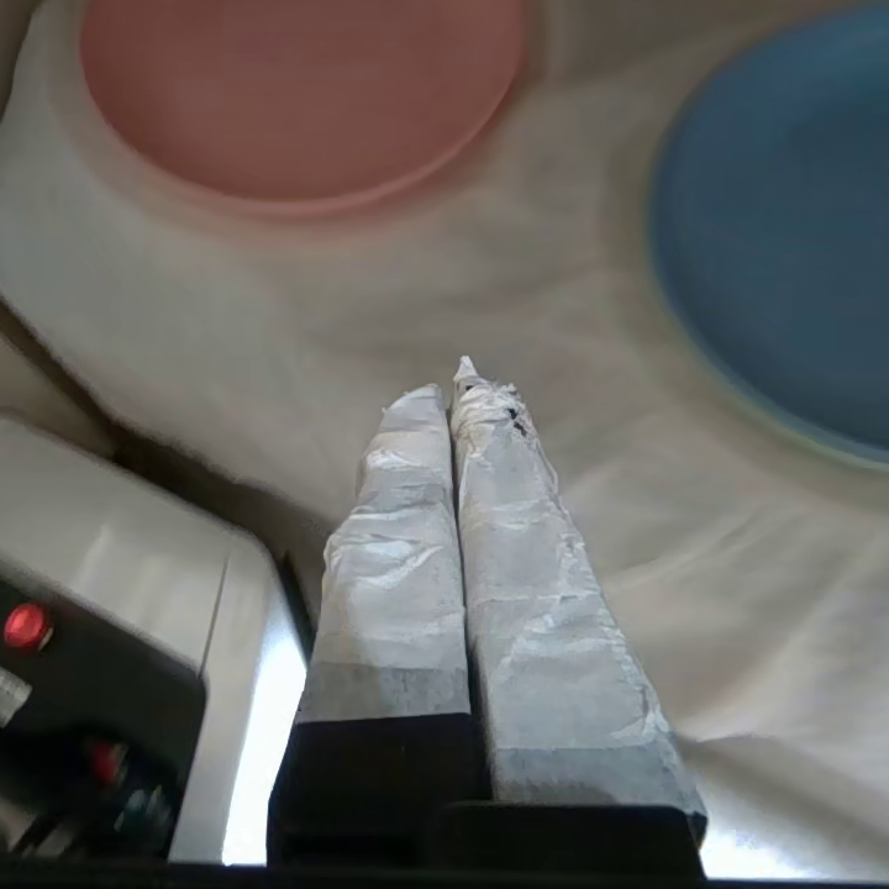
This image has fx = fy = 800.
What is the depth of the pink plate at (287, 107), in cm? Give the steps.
Real span ≈ 17.8 cm
Endpoints: (98, 107), (498, 107)
Span in pixels = 498 − 98 = 400 px
Distance from the camera = focal length × real span / span in pixels = 800 × 17.8 / 400 = 35.6 cm
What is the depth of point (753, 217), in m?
0.311
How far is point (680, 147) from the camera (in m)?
0.317
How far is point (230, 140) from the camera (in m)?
0.358
